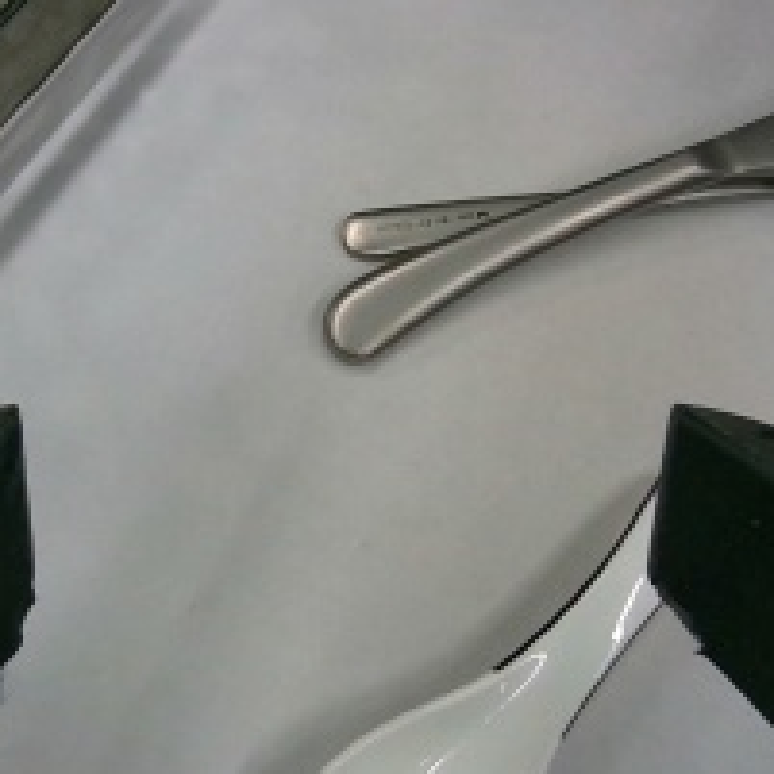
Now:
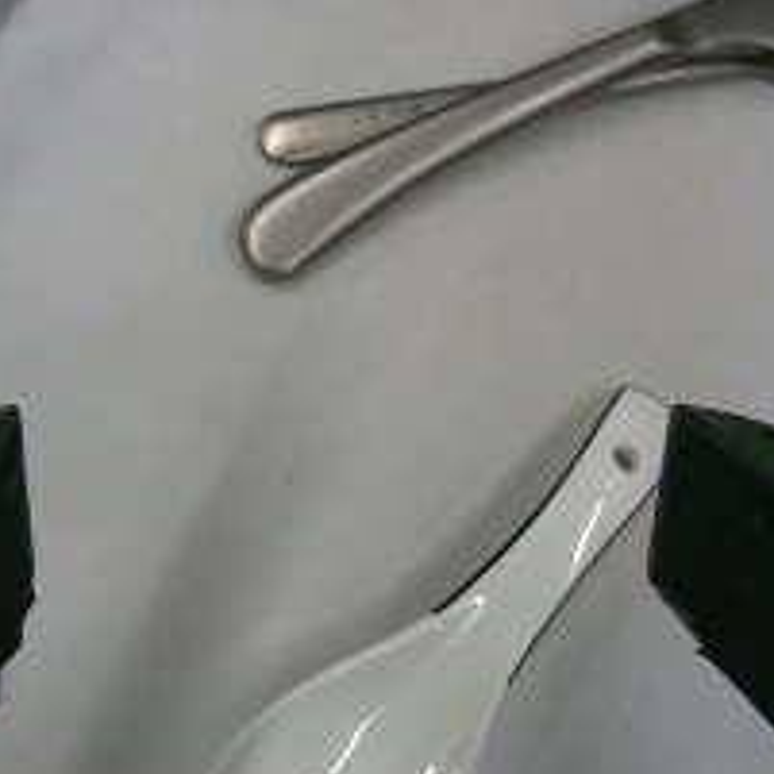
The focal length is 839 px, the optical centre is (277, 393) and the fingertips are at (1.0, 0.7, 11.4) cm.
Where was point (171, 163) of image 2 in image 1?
[263, 253]
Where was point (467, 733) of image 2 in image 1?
out of view
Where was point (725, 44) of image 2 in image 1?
[757, 168]
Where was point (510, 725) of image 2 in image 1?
[565, 773]
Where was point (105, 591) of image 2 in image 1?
[194, 636]
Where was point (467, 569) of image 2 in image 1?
[525, 632]
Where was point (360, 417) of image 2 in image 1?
[428, 489]
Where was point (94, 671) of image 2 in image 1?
[181, 708]
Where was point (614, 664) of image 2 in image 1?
[655, 727]
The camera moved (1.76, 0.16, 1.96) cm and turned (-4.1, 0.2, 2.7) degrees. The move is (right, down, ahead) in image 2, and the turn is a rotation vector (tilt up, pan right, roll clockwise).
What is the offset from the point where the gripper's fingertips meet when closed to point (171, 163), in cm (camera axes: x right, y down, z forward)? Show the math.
In image 1: (263, 253)
Lens distortion: small
With the camera's turn undone = (263, 253) rotated by (4.1, -0.2, -2.7) degrees = (252, 191)
Disparity in x = 252 - 171 = 81 px
Pixels from centre = 252 - 277 = -25 px
Depth = (focal length * move right - pixels from centre * move ahead) / disparity = (839 * 1.76 - (-25) * 1.96) / 81 = (1476.64 - (-49)) / 81 = 1525.64 / 81 = 18.8 cm
Right of the camera = (x - centre x) * depth / focal length = (171 - 277) * 18.8 / 839 = -2.4 cm
Down from the camera = (y - centre y) * depth / focal length = (163 - 393) * 18.8 / 839 = -5.2 cm
Offset = (right, down, depth) - fingertips = (-2.4, -5.2, 18.8) - (1.0, 0.7, 11.4) = (-3.4, -5.9, 7.4) cm
If I closed now, would that point be between the fingertips? no
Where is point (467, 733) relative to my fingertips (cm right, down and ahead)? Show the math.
In image 1: out of view, so can't triangulate
Estimated depth ≈ 15.7 cm
Right of the camera = (x - centre x) * depth / focal length = (467 - 277) * 15.7 / 839 = 3.6 cm
Down from the camera = (y - centre y) * depth / focal length = (733 - 393) * 15.7 / 839 = 6.4 cm
Offset = (right, down, depth) - fingertips = (3.6, 6.4, 15.7) - (1.0, 0.7, 11.4) = (2.6, 5.7, 4.3) cm
If I closed now, would that point be between the fingertips? no
